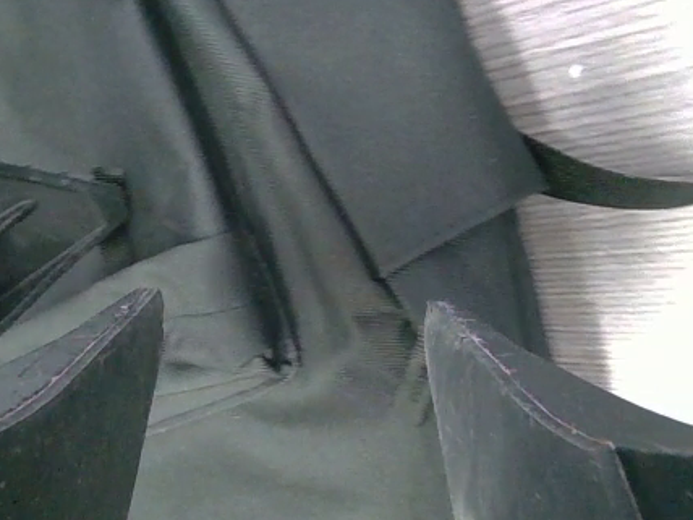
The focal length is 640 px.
| the black strap at pixel (572, 180) forward separation from fingertips along the tool axis | 6.1cm |
| the black strap at pixel (572, 180) lateral offset from jaws | 9.0cm right |
